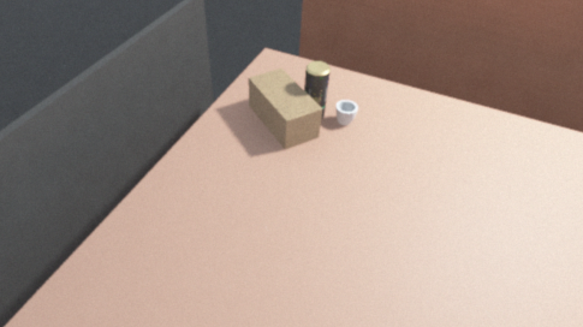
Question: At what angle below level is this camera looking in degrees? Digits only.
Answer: 45

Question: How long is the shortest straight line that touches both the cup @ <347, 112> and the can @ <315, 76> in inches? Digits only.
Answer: 1.0

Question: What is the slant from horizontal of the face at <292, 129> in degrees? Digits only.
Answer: 90

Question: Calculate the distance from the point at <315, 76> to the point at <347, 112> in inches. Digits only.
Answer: 4.6

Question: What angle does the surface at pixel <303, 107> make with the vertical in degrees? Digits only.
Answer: 89

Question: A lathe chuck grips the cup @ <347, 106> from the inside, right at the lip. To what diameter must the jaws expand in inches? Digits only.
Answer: 1.5

